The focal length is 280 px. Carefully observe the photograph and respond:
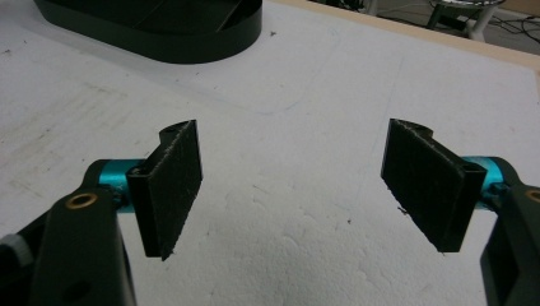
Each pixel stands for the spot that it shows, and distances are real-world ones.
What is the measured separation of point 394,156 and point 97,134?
20.7 centimetres

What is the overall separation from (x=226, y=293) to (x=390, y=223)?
10.2 centimetres

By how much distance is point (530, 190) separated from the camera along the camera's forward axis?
0.07 metres

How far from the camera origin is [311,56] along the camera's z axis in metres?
0.28

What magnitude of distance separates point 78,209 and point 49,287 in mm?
24

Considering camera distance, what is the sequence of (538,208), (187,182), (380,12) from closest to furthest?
(538,208) → (187,182) → (380,12)

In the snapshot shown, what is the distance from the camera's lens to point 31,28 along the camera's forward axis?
31.3cm

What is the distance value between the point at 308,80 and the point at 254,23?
0.09 m

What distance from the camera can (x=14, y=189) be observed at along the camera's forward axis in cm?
17.7

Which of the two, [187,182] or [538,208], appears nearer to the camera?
[538,208]

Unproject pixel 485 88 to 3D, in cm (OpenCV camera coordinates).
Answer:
(20.2, -6.1, 25.5)

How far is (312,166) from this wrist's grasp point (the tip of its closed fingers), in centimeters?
8.3

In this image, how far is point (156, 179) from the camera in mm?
78

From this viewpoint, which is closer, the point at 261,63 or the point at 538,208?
the point at 538,208

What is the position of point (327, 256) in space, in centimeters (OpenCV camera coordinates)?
(3.3, 5.7, 15.2)

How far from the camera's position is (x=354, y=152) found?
0.20m

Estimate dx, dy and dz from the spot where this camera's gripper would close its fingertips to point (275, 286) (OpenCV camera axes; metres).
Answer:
(-0.006, 0.060, 0.030)

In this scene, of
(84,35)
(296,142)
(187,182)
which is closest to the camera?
(187,182)

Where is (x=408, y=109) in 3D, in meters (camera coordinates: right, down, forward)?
(0.118, -0.038, 0.234)

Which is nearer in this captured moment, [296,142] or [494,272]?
[494,272]

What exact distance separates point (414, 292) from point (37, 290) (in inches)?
6.16

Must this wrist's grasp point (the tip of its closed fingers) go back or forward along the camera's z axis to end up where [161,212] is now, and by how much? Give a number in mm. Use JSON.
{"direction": "back", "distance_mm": 33}

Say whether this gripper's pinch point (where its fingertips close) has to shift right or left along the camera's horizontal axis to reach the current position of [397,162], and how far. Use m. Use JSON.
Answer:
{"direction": "right", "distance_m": 0.038}

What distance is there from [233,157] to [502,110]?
23.3cm

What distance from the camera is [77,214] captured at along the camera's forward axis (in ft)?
0.21

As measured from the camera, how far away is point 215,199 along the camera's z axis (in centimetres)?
17.5

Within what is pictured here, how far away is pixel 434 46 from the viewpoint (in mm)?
302
